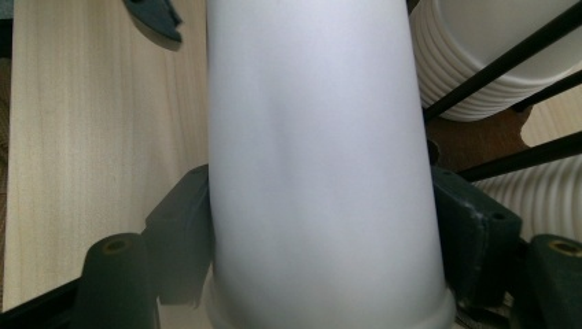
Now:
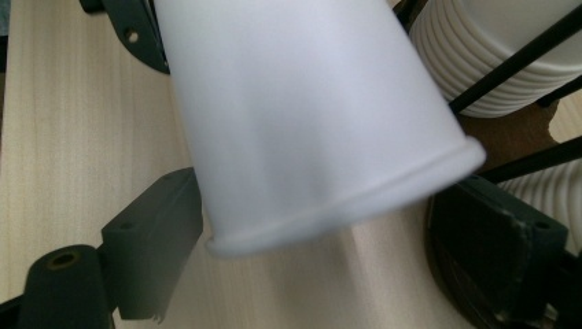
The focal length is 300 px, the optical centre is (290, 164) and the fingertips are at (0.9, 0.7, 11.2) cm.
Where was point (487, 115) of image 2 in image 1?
[464, 119]
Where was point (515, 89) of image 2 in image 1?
[487, 98]
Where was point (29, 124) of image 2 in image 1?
[35, 116]
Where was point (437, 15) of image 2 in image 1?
[420, 24]
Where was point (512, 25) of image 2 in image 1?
[483, 41]
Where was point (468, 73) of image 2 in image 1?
[446, 80]
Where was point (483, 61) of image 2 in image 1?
[458, 71]
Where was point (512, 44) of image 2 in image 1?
[484, 58]
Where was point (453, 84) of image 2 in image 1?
[432, 89]
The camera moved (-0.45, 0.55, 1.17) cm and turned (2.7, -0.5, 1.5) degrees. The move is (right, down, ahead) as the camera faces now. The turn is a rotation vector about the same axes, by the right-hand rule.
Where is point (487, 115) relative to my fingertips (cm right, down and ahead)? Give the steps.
Match in image 1: (464, 119)
Lens distortion: small
With the camera's turn undone = (464, 119) rotated by (-2.7, 0.5, -1.5) degrees = (465, 129)
Parallax in x = 465 - 487 = -22 px
Pixels from centre = 465 - 290 = 175 px
Depth = (focal length · move right - pixels from centre · move ahead) / parallax = (300 · (-0.45) - 175 · 1.17) / (-22) = (-135 - 204.75) / (-22) = -339.75 / (-22) = 15.4 cm
Right of the camera = (x - centre x) · depth / focal length = (487 - 290) · 15.4 / 300 = 10.1 cm
Down from the camera = (y - centre y) · depth / focal length = (115 - 164) · 15.4 / 300 = -2.5 cm
Offset = (right, down, depth) - fingertips = (10.1, -2.5, 15.4) - (0.9, 0.7, 11.2) = (9.2, -3.2, 4.2) cm
Is that point where the fingertips would close? no
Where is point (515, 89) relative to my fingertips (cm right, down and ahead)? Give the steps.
Match in image 1: (487, 98)
Lens distortion: small
With the camera's turn undone = (487, 98) rotated by (-2.7, 0.5, -1.5) degrees = (487, 107)
Parallax in x = 487 - 515 = -28 px
Pixels from centre = 487 - 290 = 197 px
Depth = (focal length · move right - pixels from centre · move ahead) / parallax = (300 · (-0.45) - 197 · 1.17) / (-28) = (-135 - 230.49) / (-28) = -365.49 / (-28) = 13.1 cm
Right of the camera ≈ 10.0 cm
Down from the camera ≈ -3.3 cm
Offset = (right, down, depth) - fingertips = (10.0, -3.3, 13.1) - (0.9, 0.7, 11.2) = (9.1, -4.0, 1.9) cm
Is that point where the fingertips would close? no
